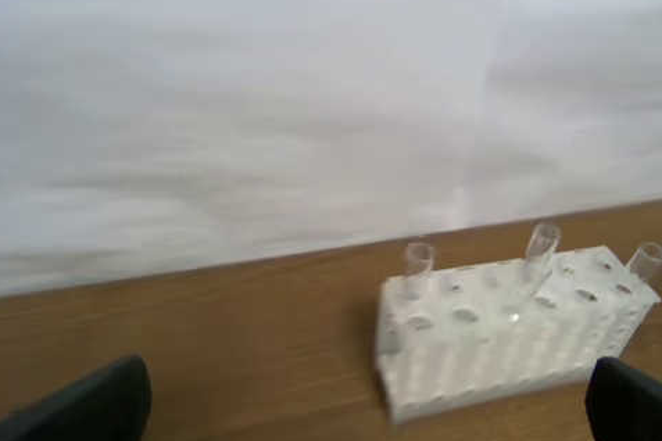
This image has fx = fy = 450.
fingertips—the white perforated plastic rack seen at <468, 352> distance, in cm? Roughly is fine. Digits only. 20
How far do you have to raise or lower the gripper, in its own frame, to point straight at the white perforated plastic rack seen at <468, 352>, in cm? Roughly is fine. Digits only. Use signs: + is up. -12
